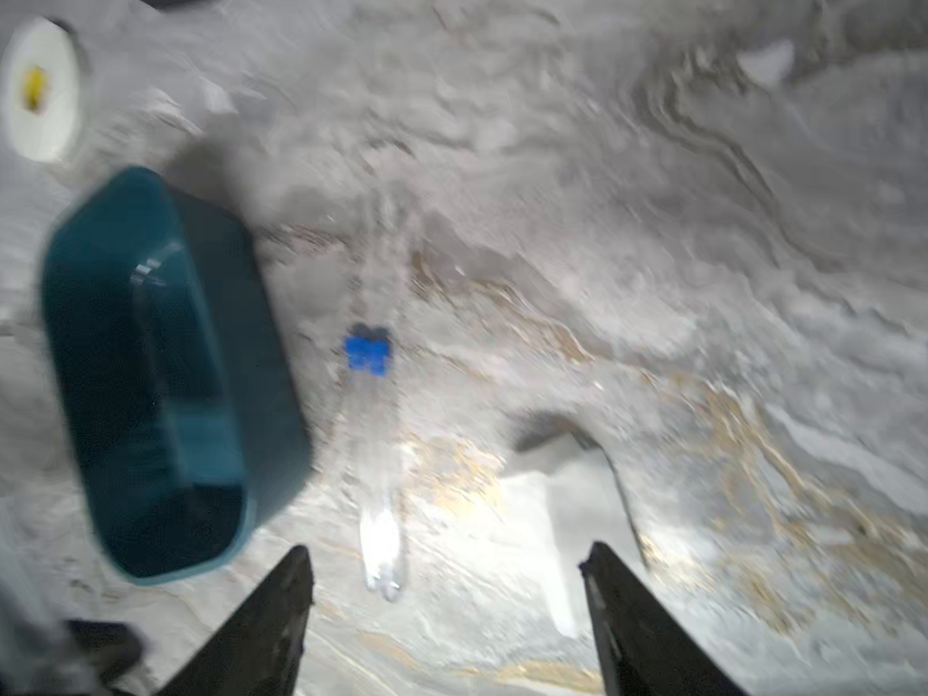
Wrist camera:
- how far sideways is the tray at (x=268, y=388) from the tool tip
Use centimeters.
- left 12.4 cm
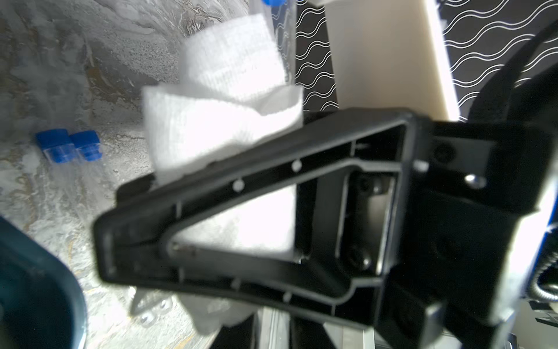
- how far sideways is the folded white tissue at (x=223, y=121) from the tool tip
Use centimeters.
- left 1.6 cm
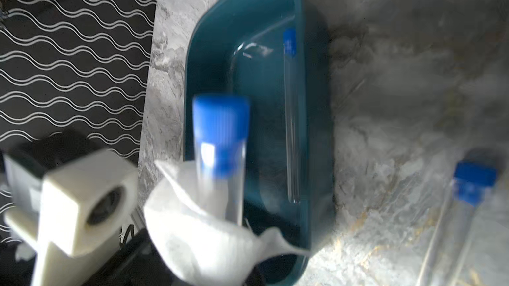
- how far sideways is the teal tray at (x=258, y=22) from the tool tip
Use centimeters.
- right 3.7 cm
